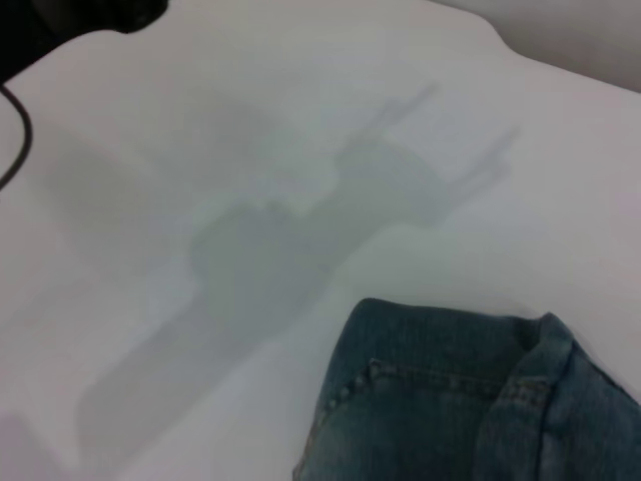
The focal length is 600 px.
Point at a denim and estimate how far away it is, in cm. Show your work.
Location: (435, 393)
Opposite edges: (322, 390), (622, 390)
Size in the image = 622 - 322 = 300 px
True size: about 13.2 cm
Distance = focal length * true size / size in the image = 600 * 13.2 / 300 = 26.4 cm
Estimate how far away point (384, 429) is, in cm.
26.5
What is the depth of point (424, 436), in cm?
26.0
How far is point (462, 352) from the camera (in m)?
0.284
